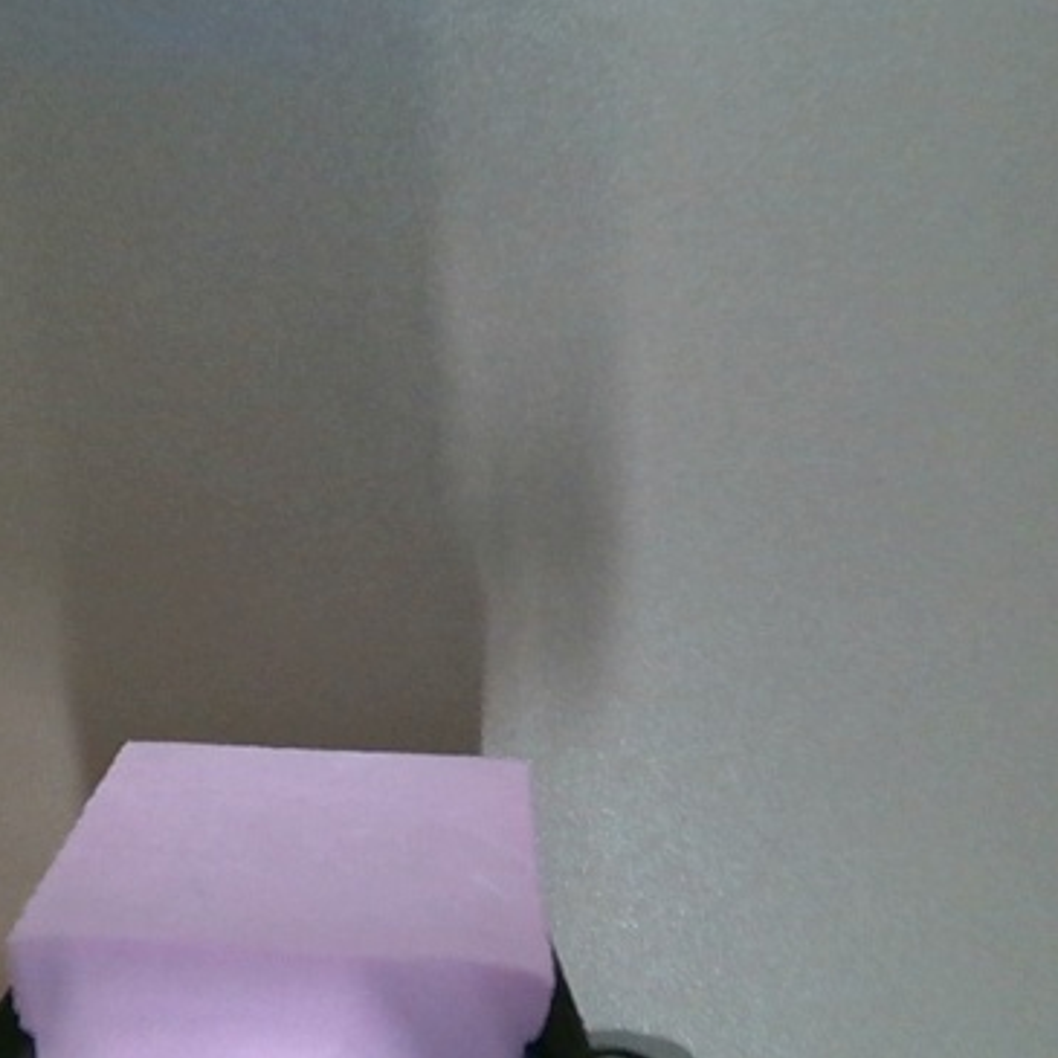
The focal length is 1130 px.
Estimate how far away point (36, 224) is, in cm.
19.5
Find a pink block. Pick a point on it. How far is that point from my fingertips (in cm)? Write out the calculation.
Where the fingertips would meet: pixel (298, 963), depth ≈ 16.4 cm
Pink block: pixel (285, 949), depth ≈ 12.0 cm
Ahead = object depth − fingertip depth = 12.0 − 16.4 = -4.4 cm
Right of the fingertips ≈ 0.1 cm
Down from the fingertips ≈ -1.7 cm
Total distance = √(ahead² + right² + down²) = √((-4.4)² + 0.1² + (-1.7)²) = 4.7 cm
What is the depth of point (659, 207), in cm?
18.9
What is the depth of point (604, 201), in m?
0.189
